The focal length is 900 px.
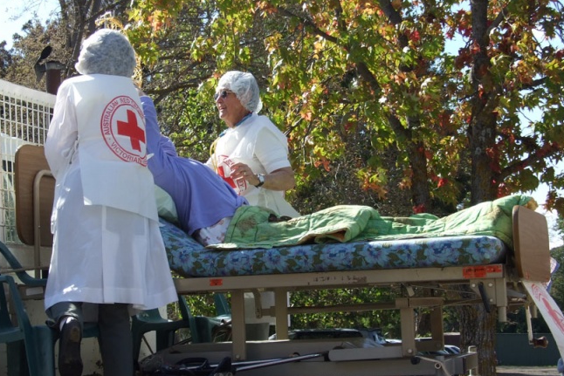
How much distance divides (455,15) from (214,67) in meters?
5.92

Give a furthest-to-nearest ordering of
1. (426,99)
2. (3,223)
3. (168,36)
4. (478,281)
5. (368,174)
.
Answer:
(168,36) > (368,174) > (426,99) > (3,223) > (478,281)

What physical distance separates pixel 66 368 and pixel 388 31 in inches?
295

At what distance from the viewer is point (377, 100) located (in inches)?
386

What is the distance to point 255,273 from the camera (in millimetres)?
4190

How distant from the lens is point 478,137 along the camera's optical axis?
9932 mm

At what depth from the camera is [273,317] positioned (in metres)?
5.55

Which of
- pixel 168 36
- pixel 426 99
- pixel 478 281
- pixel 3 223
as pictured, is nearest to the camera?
pixel 478 281

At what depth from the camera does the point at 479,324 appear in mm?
9491

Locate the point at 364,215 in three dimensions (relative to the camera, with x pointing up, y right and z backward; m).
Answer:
(-0.13, 0.39, -4.26)

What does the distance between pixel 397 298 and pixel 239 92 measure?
184cm

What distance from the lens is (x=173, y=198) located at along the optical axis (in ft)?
15.8

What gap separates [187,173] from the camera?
15.7ft

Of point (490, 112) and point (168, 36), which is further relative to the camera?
point (168, 36)

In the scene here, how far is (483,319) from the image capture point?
9.50 m

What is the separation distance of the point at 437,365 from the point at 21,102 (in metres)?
2.81

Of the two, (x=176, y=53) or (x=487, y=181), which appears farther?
(x=176, y=53)

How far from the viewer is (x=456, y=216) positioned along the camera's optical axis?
425 cm

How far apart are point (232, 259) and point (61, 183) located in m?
0.86

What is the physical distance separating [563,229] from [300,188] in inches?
1647

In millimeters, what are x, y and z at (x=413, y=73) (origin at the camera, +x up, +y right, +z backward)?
(1250, 1436, -9881)

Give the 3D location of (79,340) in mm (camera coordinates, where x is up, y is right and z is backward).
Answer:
(-624, -826, -3681)

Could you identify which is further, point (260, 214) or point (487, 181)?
point (487, 181)
